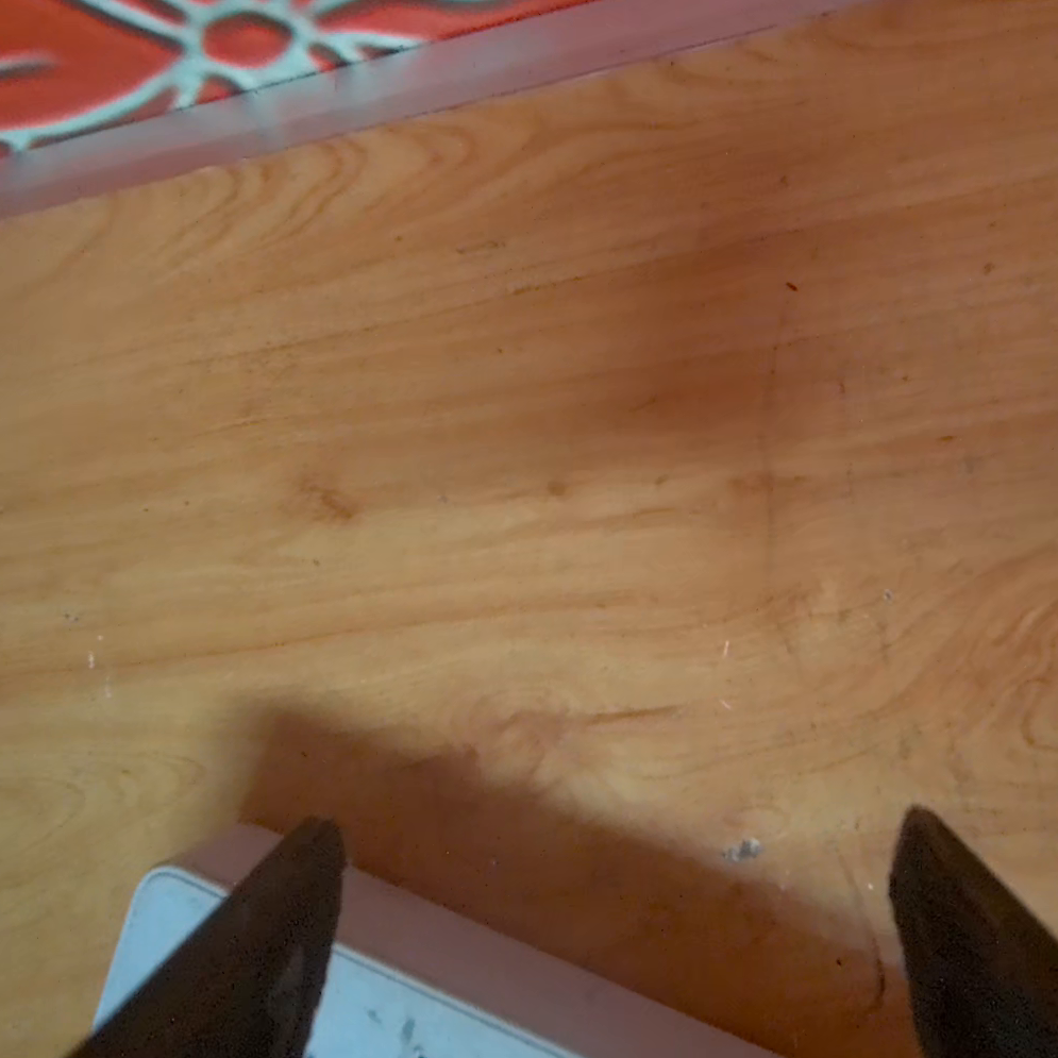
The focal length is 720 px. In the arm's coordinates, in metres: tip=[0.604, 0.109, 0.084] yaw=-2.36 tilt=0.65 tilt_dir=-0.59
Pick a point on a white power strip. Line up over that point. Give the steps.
White power strip: pixel (453, 1012)
Where the gripper would land: (666, 746)
Error right in the picture ≈ -0.036 m
Error up in the picture ≈ -0.038 m
Picture right, in the arm's axes = (cos(yaw), sin(yaw)) = (cos(-2.36), sin(-2.36)) = (-0.710, -0.704)
Picture up, in the arm's axes = (-sin(yaw), cos(yaw)) = (0.704, -0.710)
Move = error right * picture right + error up * picture up = -0.036 * (-0.710, -0.704) + (-0.038) * (0.704, -0.710) = (-0.001, 0.052) m
New position = tip + move = (0.604, 0.109) + (-0.001, 0.052) = (0.603, 0.161) m
Distance to move = sqrt((-0.001)^2 + 0.052^2) = 0.052 m
Lined up to begin with (within 0.02 m)? 0.052 >= 0.02, so no
